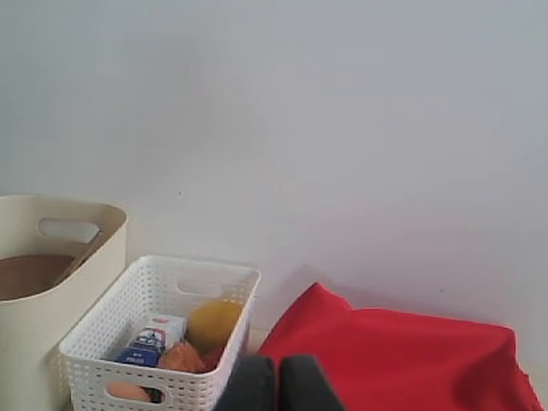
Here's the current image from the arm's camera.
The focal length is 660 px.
The estimated depth of the red cloth at (423, 394) from the camera is 66.0 cm.
The estimated depth of the surface at (324, 156) from the camera is 70.1 cm.
The estimated depth of the surface at (460, 408) from the camera is 64.6 cm.
The estimated depth of the surface at (418, 308) from the camera is 74.9 cm.
The estimated depth of the surface at (392, 97) from the camera is 66.7 cm.
The estimated depth of the surface at (120, 54) from the camera is 69.8 cm.
In the real scene, the red cloth at (423, 394) and the surface at (120, 54) are separated by 46.7 cm, point to point.
